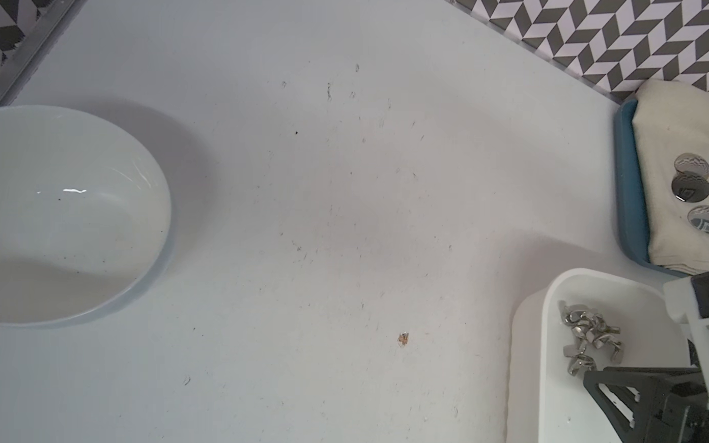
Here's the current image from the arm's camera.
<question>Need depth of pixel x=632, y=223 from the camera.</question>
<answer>About 15.5 in</answer>
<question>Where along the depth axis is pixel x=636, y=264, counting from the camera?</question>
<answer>About 15.1 in</answer>
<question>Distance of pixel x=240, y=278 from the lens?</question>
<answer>About 11.4 in</answer>
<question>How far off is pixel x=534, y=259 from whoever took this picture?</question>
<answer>About 13.9 in</answer>
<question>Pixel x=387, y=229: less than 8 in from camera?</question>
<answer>No</answer>
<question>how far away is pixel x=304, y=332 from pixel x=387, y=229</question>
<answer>About 4.6 in</answer>
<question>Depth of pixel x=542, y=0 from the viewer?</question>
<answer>About 16.9 in</answer>
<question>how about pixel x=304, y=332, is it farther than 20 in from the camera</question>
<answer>No</answer>
